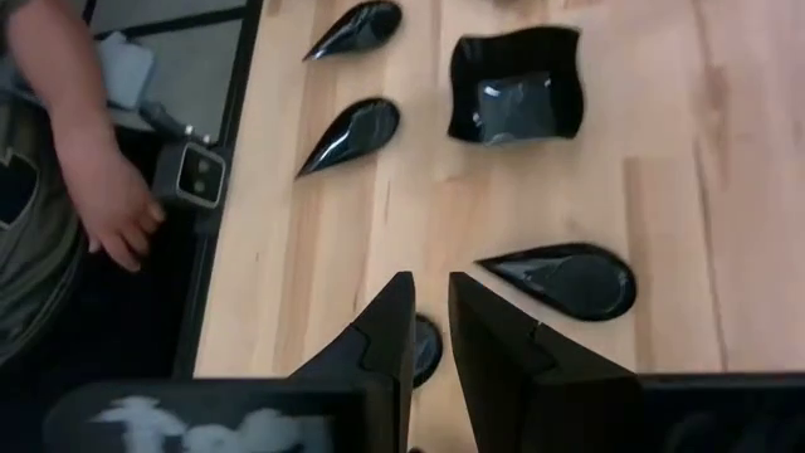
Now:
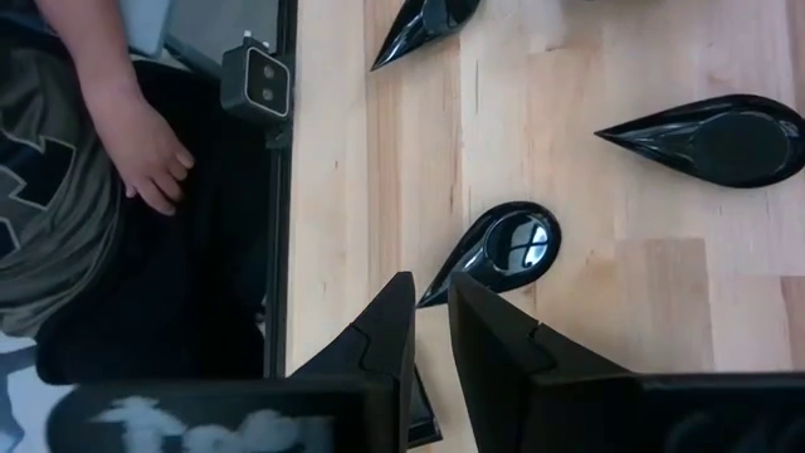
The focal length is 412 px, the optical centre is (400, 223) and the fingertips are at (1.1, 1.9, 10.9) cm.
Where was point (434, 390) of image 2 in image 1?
out of view
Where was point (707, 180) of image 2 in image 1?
[562, 310]
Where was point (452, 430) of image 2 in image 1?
out of view
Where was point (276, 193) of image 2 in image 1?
[196, 275]
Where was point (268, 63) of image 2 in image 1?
[203, 159]
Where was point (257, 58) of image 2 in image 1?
[192, 155]
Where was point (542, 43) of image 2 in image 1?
[444, 174]
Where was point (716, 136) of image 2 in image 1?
[570, 272]
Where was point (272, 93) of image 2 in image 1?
[204, 185]
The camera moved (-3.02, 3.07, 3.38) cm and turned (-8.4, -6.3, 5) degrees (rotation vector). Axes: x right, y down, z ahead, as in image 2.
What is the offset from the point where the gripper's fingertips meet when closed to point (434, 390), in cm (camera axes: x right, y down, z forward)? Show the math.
Same point in image 1: out of view, so can't triangulate
Estimated depth: about 26.7 cm
Right of the camera = (x - centre x) * depth / focal length = (434 - 400) * 26.7 / 412 = 2.2 cm
Down from the camera = (y - centre y) * depth / focal length = (390 - 223) * 26.7 / 412 = 10.8 cm
Offset = (right, down, depth) - fingertips = (2.2, 10.8, 26.7) - (1.1, 1.9, 10.9) = (1.1, 8.9, 15.8) cm
Would the fingertips close on that exact spot? no
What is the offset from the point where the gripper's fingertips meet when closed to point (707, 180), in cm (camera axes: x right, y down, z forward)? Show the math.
Same point in image 1: (562, 310)
Lens distortion: small
Corrected for the turn = (562, 310) rotated by (8.4, 6.3, -5) degrees = (618, 234)
Shift in x = 618 - 707 = -89 px
Pixels from centre = 618 - 400 = 218 px
Depth = (focal length * move right - pixels from centre * move ahead) / shift = (412 * (-3.02) - 218 * 3.38) / (-89) = (-1244.24 - 736.84) / (-89) = -1981.08 / (-89) = 22.3 cm
Right of the camera: about 16.9 cm
Down from the camera: about -2.4 cm
Offset = (right, down, depth) - fingertips = (16.9, -2.4, 22.3) - (1.1, 1.9, 10.9) = (15.8, -4.3, 11.4) cm
Would the fingertips close on that exact spot? no
